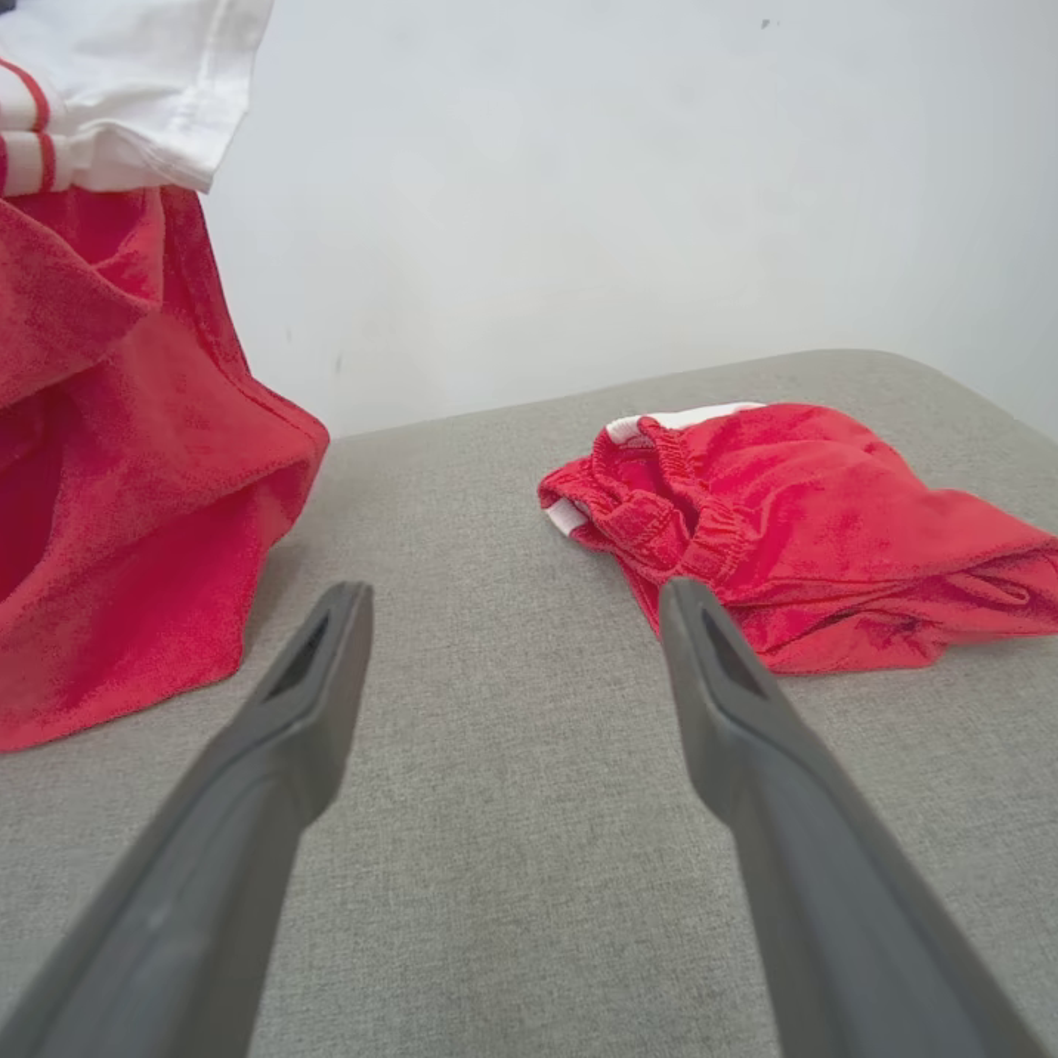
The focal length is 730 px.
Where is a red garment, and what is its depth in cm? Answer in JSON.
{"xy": [866, 568], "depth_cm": 25.5}
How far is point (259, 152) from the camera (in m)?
0.538
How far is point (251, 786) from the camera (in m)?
0.073
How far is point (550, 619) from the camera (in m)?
0.301
